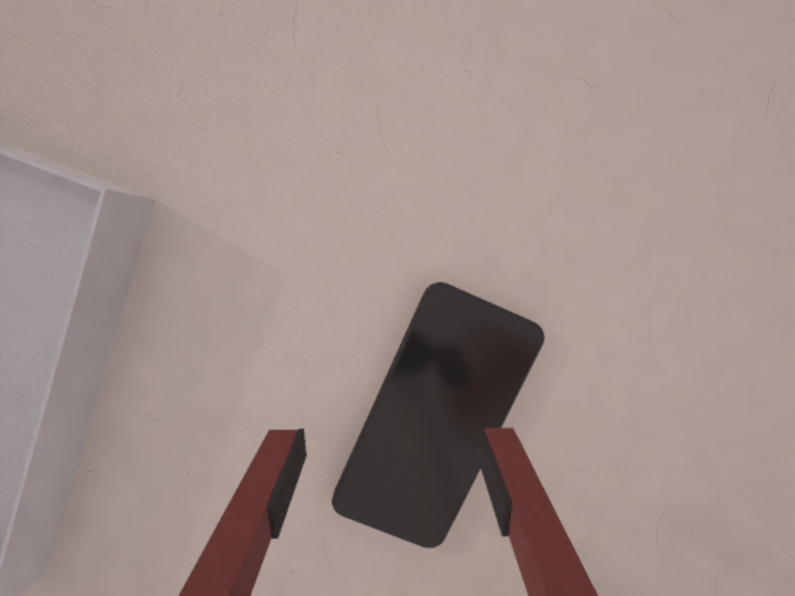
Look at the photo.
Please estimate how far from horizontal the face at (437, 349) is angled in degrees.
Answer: 0 degrees.
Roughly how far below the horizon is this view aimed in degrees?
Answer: 82 degrees.
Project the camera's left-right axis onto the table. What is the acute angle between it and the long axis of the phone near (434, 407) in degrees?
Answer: 66 degrees.
